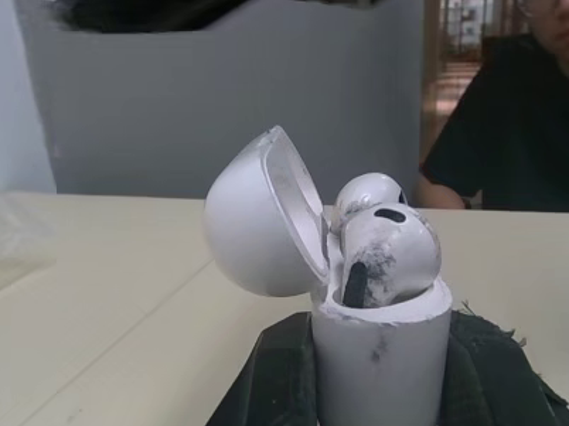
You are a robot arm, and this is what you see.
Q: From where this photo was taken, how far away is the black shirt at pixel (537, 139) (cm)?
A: 86.6
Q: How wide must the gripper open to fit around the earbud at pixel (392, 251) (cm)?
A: 1.4
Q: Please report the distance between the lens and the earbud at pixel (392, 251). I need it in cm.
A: 7.8
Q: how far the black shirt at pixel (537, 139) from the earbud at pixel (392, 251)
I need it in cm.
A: 87.5
